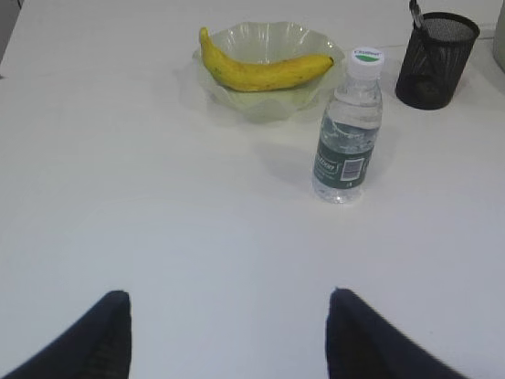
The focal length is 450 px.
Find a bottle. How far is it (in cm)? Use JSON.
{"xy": [348, 137], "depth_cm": 45.7}
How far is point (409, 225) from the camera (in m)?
0.507
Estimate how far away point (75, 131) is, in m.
0.637
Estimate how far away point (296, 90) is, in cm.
67.9
